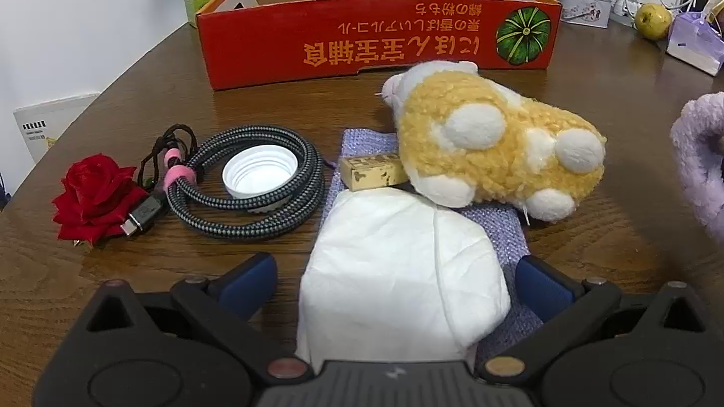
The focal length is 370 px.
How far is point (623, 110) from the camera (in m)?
0.289
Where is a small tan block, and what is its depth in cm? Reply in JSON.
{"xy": [372, 172], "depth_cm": 17.6}
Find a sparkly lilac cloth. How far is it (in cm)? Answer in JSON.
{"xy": [504, 235], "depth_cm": 16.0}
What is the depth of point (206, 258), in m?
0.158
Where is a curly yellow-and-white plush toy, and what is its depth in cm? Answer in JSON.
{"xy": [494, 150], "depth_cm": 15.0}
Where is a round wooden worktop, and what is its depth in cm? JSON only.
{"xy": [599, 115], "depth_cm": 28.0}
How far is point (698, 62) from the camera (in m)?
0.430
